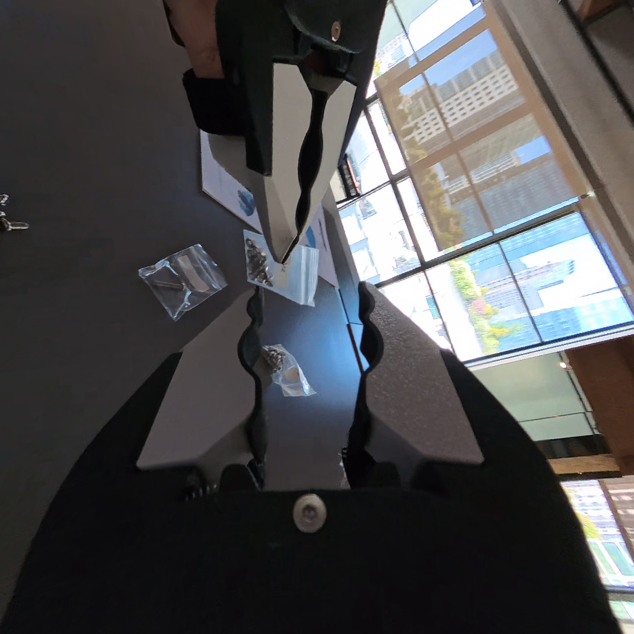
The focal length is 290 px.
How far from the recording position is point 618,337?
2196 millimetres

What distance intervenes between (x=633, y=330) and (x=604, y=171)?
138.5 cm

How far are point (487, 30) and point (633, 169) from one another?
222.5cm

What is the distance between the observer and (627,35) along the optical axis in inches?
96.55

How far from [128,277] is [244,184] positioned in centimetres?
8.9

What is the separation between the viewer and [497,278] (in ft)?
10.138

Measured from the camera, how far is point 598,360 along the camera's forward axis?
2453 mm

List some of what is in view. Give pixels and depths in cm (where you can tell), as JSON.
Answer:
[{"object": "small clear zip bag", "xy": [287, 267]}, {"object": "pin", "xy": [170, 285], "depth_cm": 19.3}]

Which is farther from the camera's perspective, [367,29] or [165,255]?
[165,255]

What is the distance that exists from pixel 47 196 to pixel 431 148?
4104 mm

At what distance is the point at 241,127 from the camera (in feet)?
0.423

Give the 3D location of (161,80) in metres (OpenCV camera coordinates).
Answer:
(-0.143, -0.218, 0.260)

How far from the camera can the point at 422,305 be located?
3.445 m

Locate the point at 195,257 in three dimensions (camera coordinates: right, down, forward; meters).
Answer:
(-0.094, -0.046, 0.222)

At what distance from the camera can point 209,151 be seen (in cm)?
28.8

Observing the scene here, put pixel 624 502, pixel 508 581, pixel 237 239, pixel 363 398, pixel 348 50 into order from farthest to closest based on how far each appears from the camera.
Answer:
pixel 624 502 → pixel 237 239 → pixel 348 50 → pixel 363 398 → pixel 508 581

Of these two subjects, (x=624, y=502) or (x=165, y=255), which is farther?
(x=624, y=502)

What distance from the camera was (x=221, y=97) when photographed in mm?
123
